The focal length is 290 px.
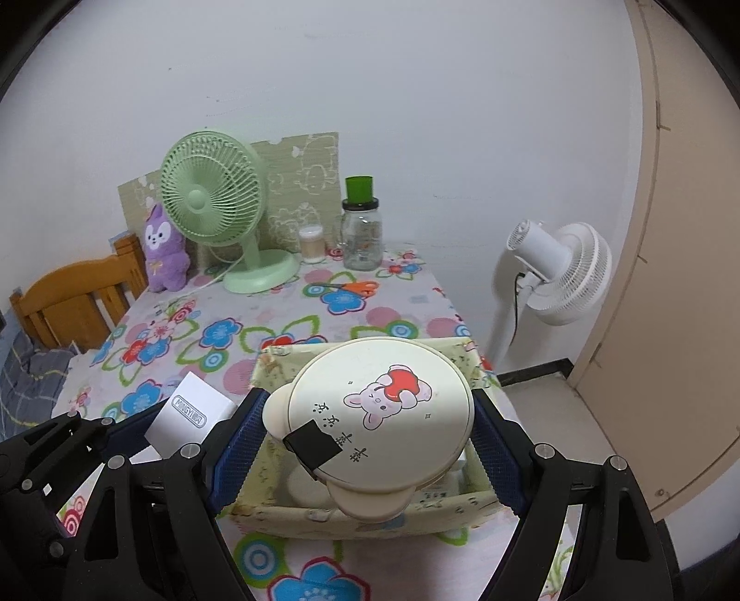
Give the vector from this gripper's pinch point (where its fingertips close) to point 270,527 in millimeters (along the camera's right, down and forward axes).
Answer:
(-65, 102, 12)

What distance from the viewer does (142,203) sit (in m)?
0.517

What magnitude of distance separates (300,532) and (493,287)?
2.738ft

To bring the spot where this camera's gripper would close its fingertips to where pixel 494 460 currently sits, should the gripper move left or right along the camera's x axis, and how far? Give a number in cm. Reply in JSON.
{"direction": "right", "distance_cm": 4.1}

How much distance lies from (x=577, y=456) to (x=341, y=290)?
3.790 ft

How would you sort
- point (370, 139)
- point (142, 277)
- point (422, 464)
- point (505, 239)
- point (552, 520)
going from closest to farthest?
point (552, 520)
point (422, 464)
point (370, 139)
point (142, 277)
point (505, 239)

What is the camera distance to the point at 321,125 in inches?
20.09

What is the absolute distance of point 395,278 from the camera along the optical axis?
21.56 inches

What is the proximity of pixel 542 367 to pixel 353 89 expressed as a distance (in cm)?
132.2

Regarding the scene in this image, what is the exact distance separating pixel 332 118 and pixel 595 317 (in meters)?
1.243

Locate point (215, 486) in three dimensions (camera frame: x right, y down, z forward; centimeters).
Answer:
(-4.3, 4.7, 6.1)

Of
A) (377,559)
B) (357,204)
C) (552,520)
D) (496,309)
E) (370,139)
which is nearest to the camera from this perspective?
(552,520)

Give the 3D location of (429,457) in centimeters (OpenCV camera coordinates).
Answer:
(2.0, 4.6, 8.3)

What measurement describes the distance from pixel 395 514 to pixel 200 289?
0.626m

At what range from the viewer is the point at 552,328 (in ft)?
3.321

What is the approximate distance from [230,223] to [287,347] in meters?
0.289

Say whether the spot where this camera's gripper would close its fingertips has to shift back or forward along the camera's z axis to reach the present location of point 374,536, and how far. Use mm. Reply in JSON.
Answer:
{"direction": "forward", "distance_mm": 42}

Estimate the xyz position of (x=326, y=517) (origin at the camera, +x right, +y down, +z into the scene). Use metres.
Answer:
(-0.023, 0.114, 0.133)

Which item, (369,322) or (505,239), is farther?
(505,239)

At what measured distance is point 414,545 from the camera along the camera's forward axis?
0.183 meters

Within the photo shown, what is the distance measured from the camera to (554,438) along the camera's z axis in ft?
3.051

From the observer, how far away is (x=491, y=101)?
494 millimetres

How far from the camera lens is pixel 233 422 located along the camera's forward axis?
86 millimetres

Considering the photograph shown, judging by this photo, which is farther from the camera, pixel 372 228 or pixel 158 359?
pixel 372 228

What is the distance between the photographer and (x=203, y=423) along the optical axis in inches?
4.14

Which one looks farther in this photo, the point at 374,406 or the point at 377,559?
the point at 377,559

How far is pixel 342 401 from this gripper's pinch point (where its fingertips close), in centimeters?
2.7
